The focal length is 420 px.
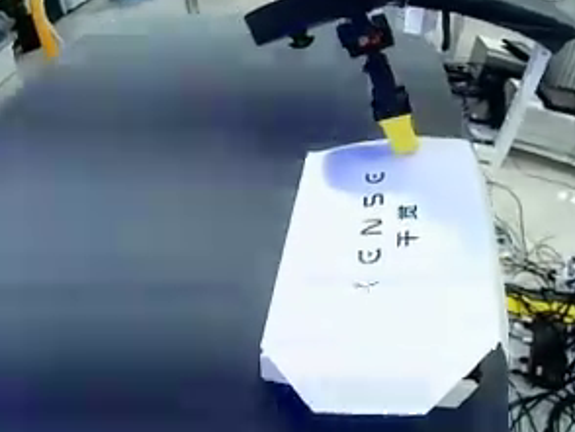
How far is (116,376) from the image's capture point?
25.9cm

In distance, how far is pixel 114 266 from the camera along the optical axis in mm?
325

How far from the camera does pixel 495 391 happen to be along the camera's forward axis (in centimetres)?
25.8

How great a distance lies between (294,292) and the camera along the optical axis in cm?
26.0

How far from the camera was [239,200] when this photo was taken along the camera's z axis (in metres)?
0.378

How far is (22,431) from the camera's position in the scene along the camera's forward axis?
0.734 ft

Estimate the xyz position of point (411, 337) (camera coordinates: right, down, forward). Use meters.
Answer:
(0.068, 0.063, 0.209)

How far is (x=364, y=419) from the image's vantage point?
0.245 meters

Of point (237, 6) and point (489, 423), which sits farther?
point (237, 6)

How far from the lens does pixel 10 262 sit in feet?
1.075

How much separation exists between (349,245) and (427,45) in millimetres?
554

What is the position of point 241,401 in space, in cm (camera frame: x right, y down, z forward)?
(-3.0, 12.1, 25.1)

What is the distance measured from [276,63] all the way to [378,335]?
18.26 inches

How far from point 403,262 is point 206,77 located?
41.6 cm

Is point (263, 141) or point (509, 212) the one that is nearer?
point (263, 141)

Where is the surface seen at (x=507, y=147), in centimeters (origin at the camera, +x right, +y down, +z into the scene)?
(93.3, -33.6, 159.3)

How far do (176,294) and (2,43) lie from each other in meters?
3.252

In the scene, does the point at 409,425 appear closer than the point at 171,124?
Yes

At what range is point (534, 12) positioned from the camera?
1085 mm

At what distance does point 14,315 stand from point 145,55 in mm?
473

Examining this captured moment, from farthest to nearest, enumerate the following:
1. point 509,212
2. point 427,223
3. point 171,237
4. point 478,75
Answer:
point 478,75, point 509,212, point 171,237, point 427,223

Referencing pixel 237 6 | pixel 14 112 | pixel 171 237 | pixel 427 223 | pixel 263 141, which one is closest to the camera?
pixel 427 223

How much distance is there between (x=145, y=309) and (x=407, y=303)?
7.60 inches
